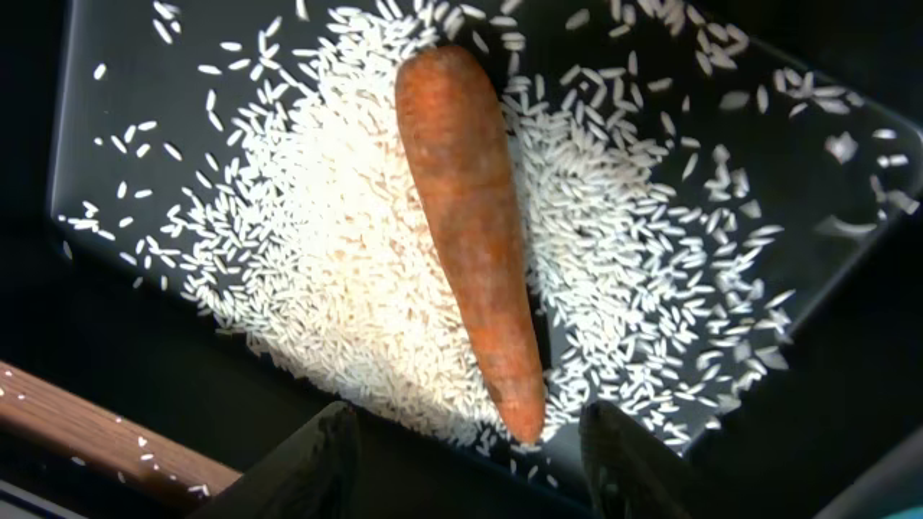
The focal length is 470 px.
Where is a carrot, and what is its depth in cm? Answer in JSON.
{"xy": [450, 120], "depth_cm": 11.2}
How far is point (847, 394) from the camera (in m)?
0.13
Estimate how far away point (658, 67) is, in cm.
12.4
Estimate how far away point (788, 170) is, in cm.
12.9
